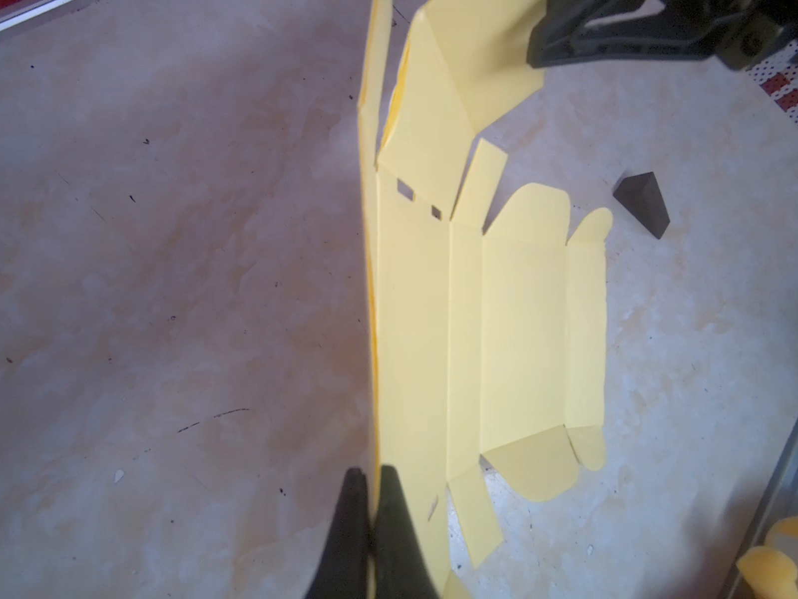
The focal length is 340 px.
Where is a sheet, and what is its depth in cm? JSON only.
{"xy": [522, 337], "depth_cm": 26.3}
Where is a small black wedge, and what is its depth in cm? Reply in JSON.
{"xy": [644, 205], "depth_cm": 34.0}
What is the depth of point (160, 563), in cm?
21.4
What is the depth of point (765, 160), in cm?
41.0
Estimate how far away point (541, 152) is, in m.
0.35
